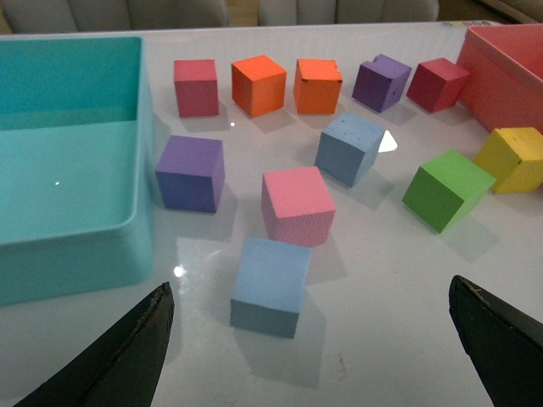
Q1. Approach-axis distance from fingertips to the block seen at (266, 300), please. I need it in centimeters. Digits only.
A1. 11.2

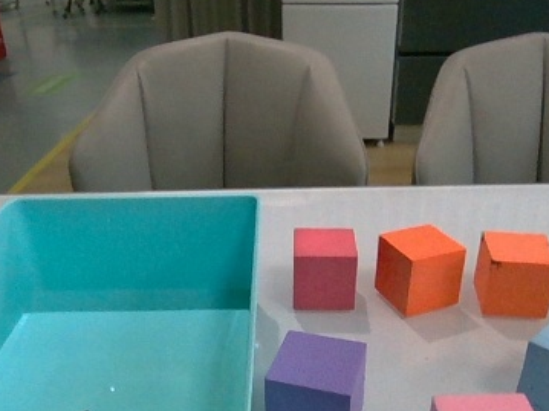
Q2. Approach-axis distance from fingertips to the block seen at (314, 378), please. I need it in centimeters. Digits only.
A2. 23.8

